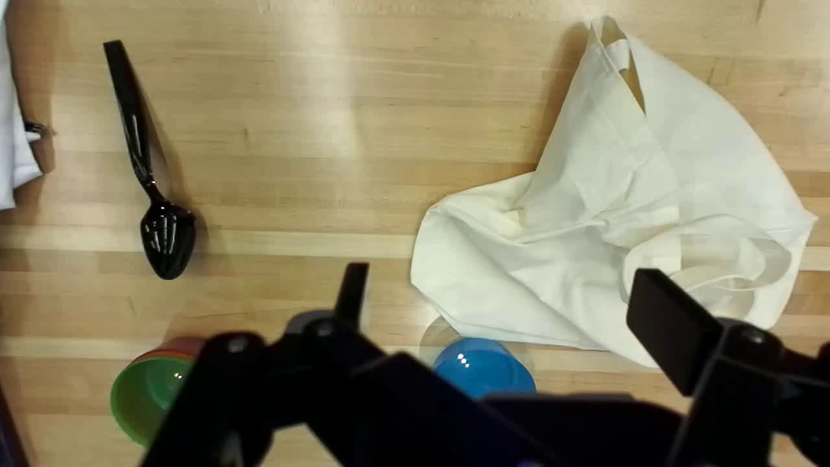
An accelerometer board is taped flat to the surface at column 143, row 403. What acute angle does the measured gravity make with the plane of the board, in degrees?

19

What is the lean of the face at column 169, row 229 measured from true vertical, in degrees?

78

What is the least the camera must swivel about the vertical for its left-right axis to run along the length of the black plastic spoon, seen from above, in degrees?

85

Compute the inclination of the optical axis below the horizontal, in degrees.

71

